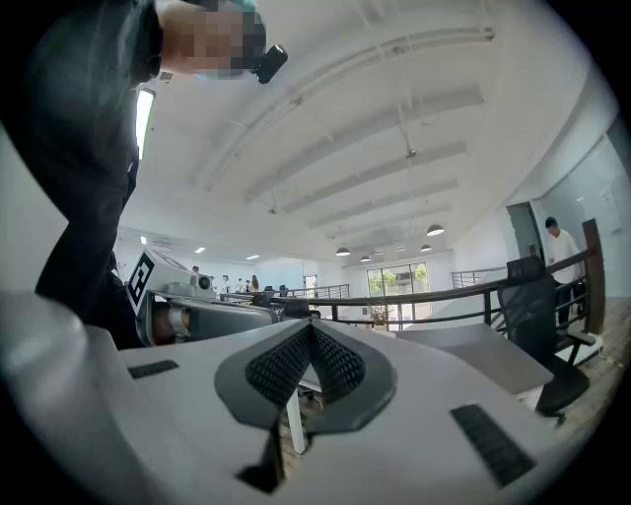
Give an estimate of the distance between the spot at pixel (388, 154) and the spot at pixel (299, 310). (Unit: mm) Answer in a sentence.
The Euclidean distance from the spot at pixel (388, 154) to the spot at pixel (299, 310) measures 3389 millimetres.
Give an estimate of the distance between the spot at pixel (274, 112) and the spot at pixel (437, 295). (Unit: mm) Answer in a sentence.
The Euclidean distance from the spot at pixel (274, 112) to the spot at pixel (437, 295) measures 2665 millimetres.
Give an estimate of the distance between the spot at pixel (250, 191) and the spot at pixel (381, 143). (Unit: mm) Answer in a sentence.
The Euclidean distance from the spot at pixel (250, 191) to the spot at pixel (381, 143) measures 3177 millimetres.
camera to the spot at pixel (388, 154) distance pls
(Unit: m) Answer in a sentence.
The spot at pixel (388, 154) appears at a camera distance of 2.668 metres.
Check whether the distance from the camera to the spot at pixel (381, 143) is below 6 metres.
yep
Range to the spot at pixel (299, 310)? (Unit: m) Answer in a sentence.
The distance between the lens and the spot at pixel (299, 310) is 1.494 metres.
